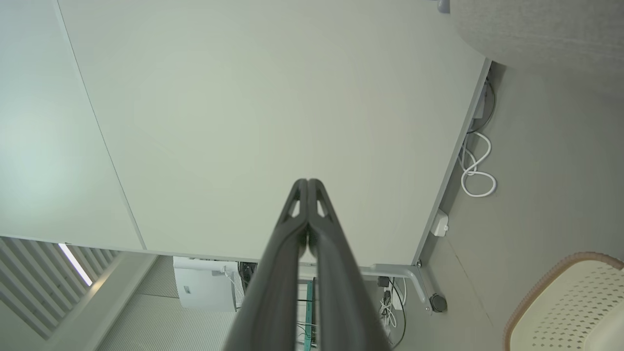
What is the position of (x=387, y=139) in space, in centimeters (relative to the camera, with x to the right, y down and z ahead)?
(24.1, -10.4, 74.2)

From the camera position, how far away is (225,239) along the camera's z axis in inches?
38.65

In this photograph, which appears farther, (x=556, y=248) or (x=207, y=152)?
(x=207, y=152)

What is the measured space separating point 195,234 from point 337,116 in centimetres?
74.3

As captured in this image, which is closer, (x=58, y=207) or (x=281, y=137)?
(x=281, y=137)

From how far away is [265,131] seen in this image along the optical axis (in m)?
0.74

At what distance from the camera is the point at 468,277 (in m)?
0.76

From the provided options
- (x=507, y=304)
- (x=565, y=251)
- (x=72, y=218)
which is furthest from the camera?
(x=72, y=218)

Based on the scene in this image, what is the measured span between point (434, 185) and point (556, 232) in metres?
0.36

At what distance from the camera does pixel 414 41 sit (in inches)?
23.88

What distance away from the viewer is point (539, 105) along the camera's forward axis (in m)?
0.54

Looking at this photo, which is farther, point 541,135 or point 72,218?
point 72,218

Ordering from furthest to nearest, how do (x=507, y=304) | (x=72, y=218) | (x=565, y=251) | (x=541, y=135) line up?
(x=72, y=218), (x=507, y=304), (x=541, y=135), (x=565, y=251)

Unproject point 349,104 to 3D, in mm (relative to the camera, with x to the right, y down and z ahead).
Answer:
(113, -200, 691)

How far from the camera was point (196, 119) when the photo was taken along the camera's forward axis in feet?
2.37

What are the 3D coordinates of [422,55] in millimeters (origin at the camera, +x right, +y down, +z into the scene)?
(298, -312, 622)

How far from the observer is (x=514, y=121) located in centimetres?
61.0

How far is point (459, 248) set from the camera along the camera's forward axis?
814mm

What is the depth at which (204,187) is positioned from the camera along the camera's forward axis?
85.1cm

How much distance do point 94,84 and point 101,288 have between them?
9.179ft

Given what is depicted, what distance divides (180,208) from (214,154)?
29.3cm

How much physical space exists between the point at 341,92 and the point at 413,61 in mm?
207

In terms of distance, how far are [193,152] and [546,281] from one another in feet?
2.94
